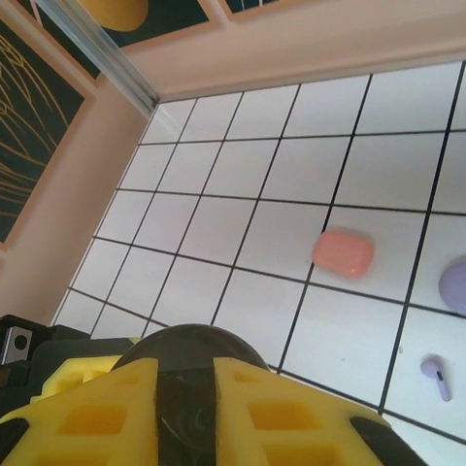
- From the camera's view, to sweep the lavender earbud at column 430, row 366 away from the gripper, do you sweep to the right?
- Yes.
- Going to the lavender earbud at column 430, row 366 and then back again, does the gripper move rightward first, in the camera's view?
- Yes.
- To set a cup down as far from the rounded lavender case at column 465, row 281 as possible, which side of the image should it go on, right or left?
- Left.
